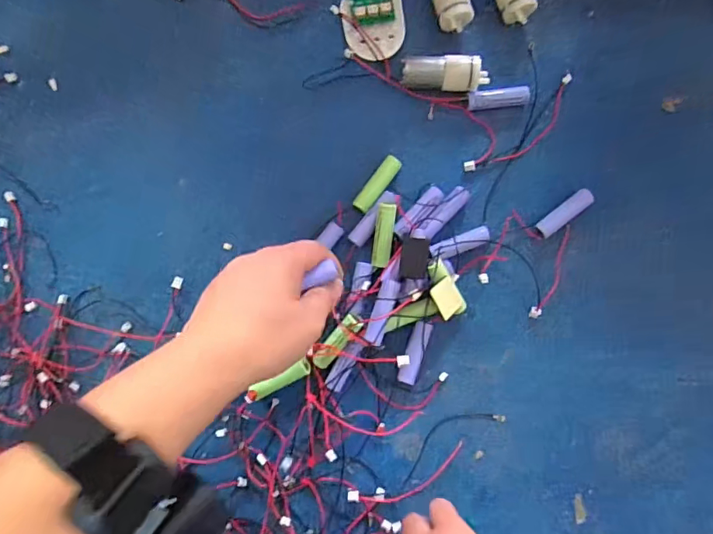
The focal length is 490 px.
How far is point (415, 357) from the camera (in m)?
0.381
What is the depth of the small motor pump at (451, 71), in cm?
39.0
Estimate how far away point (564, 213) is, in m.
0.388
